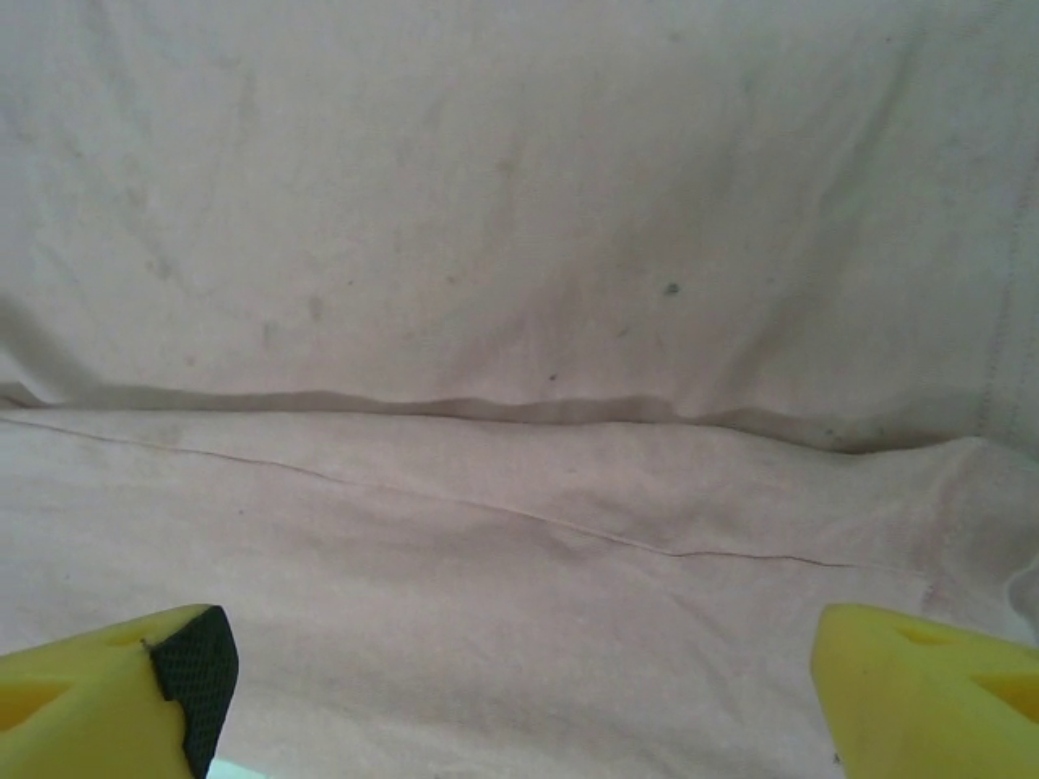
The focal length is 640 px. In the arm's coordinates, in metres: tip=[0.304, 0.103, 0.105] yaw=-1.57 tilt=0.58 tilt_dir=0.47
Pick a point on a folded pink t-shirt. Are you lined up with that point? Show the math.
Folded pink t-shirt: at (520, 503)
Spot straight below the gripper: (615, 537)
Gap right in the picture ≈ -0.028 m
Gap up in the picture ≈ 0.009 m
Picture right, in the arm's axes = (cos(yaw), sin(yaw)) = (cos(-1.57), sin(-1.57)) = (0.001, -1.000)
Picture up, in the arm's axes = (-sin(yaw), cos(yaw)) = (1.000, 0.001)
Move = gap right · picture right + gap up · picture up = -0.028 · (0.001, -1.000) + 0.009 · (1.000, 0.001) = (0.009, 0.028) m
Goal = tip + move = (0.304, 0.103) + (0.009, 0.028) = (0.313, 0.131) m
Distance to move = √(0.009² + 0.028²) = 0.029 m
Lined up (within 0.02 m)? 0.029 ≥ 0.02, so no
